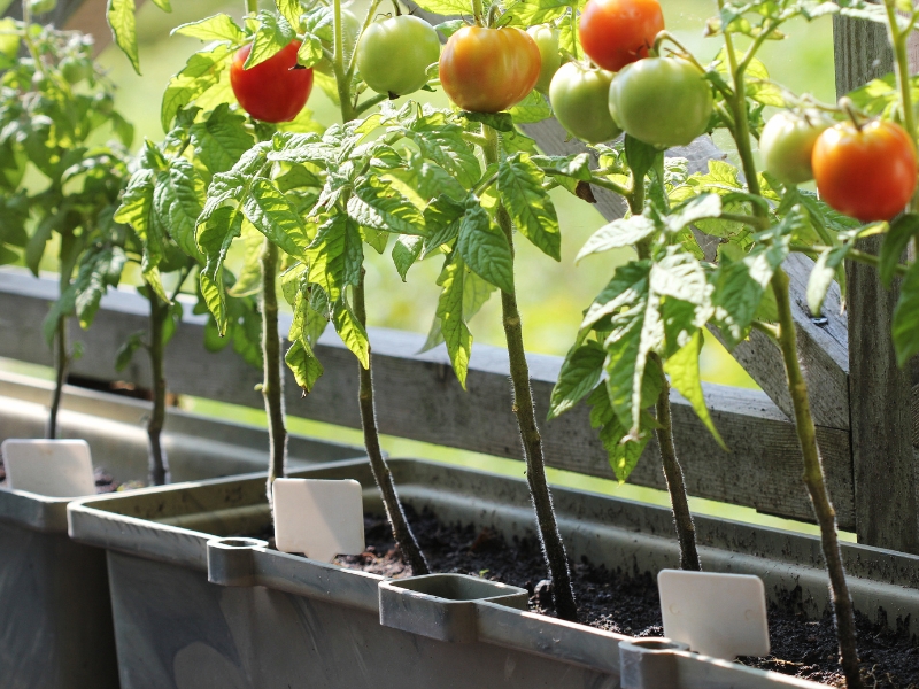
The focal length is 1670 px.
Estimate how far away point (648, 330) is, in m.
0.945
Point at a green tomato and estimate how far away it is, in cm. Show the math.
Pixel: (662, 101)
Edges: (610, 91), (710, 111)
Size in pixels = √((710 - 610)² + (111 - 91)²) = 102 px
Real size ≈ 6.0 cm
Distance from the camera = focal length × real size / size in pixels = 1670 × 6.0 / 102 = 98.2 cm
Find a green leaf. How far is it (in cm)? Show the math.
Pixel: (692, 381)
Edges: (681, 348), (724, 449)
Size in pixels = √((724 - 681)² + (449 - 348)²) = 110 px
Real size ≈ 6.4 cm
Distance from the camera = focal length × real size / size in pixels = 1670 × 6.4 / 110 = 97.2 cm
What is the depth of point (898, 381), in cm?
133.8
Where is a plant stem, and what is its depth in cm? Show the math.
Pixel: (798, 396)
Edges: (730, 35), (856, 683)
Size in pixels = √((856 - 730)² + (683 - 35)²) = 660 px
Real size ≈ 41.2 cm
Distance from the camera = focal length × real size / size in pixels = 1670 × 41.2 / 660 = 104.2 cm
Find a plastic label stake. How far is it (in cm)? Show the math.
Pixel: (715, 612)
Edges: (657, 587), (767, 633)
Size in pixels = √((767 - 657)² + (633 - 587)²) = 119 px
Real size ≈ 7.7 cm
Distance from the camera = focal length × real size / size in pixels = 1670 × 7.7 / 119 = 108.1 cm
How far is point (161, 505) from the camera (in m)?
1.569
